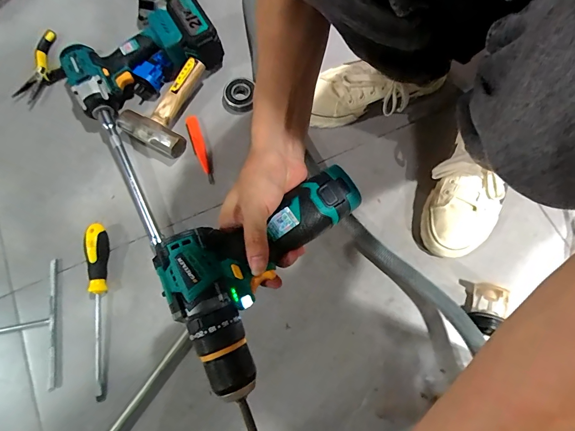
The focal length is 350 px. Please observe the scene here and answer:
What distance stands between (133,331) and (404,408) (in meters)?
0.396

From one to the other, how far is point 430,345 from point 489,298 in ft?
0.342

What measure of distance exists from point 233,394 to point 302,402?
213 mm

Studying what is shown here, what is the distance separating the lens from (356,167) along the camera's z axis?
22.90 inches

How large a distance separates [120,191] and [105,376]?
11.15 inches

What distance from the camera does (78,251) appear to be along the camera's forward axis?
0.542 metres

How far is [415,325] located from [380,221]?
0.522 ft

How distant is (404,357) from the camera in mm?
486

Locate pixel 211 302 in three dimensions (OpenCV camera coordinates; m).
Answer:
(-0.066, 0.075, 0.300)

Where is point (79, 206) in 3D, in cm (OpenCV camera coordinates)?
(-33.9, -1.4, 56.3)

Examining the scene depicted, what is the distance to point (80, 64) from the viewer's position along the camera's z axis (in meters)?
0.564

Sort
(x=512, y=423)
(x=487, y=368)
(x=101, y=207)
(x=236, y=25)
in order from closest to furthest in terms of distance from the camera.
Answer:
(x=512, y=423)
(x=487, y=368)
(x=101, y=207)
(x=236, y=25)

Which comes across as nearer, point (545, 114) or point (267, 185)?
point (545, 114)

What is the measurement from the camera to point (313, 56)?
36.7 cm

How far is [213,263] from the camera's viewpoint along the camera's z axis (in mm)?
313

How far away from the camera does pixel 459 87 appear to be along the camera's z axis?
0.618 meters

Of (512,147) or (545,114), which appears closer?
(545,114)

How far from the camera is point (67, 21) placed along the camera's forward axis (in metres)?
0.681

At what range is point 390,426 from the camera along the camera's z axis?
1.528ft

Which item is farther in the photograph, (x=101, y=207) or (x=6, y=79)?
(x=6, y=79)

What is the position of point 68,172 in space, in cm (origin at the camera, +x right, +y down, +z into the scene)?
(-36.3, -7.1, 57.2)

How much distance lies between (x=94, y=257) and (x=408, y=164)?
1.665 ft

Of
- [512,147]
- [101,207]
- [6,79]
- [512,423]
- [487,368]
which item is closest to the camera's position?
[512,147]
